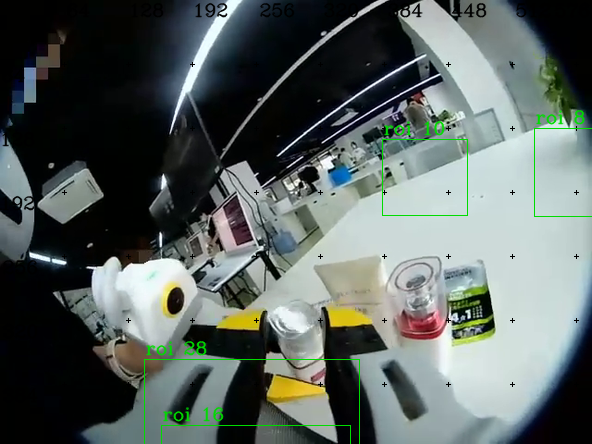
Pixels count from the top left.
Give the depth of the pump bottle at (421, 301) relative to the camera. 9.8 cm
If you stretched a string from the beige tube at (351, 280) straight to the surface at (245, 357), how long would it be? 9.5 cm
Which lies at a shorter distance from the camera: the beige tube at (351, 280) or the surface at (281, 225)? the beige tube at (351, 280)
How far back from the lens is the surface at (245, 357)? 6.2 cm
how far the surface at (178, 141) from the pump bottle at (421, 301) 87.9 cm
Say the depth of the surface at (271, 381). 11.0 cm
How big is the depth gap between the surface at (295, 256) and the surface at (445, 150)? 256.5 cm
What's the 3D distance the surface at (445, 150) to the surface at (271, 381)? 126.9 cm
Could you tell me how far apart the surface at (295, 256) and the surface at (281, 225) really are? 84.1 cm
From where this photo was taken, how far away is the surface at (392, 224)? 59.8 cm
